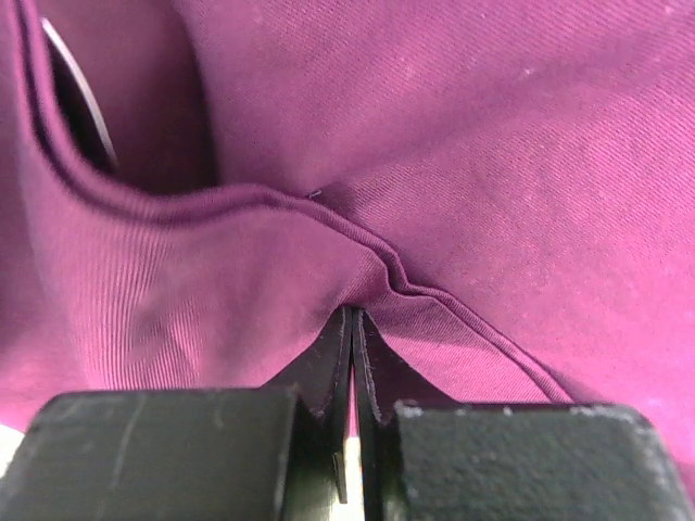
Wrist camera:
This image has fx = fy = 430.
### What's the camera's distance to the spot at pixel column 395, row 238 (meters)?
0.120 m

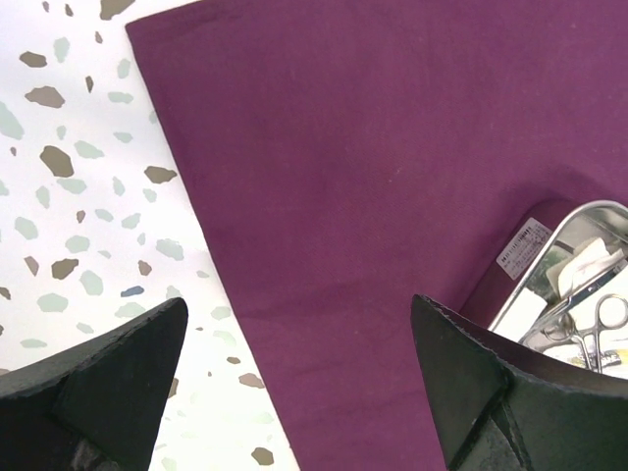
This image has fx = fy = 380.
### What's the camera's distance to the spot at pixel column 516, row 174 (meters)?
0.266 m

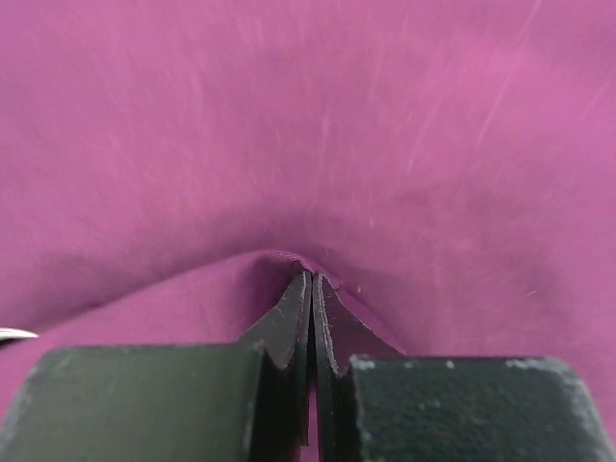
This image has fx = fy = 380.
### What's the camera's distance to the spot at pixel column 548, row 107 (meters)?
0.138 m

